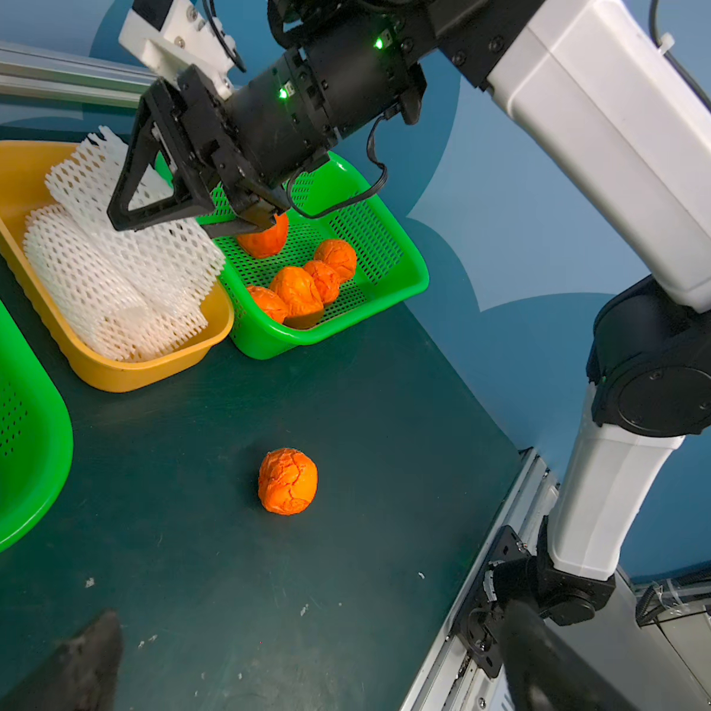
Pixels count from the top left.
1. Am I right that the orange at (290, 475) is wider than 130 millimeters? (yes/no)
No.
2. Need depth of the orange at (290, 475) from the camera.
Approx. 37.9 centimeters.
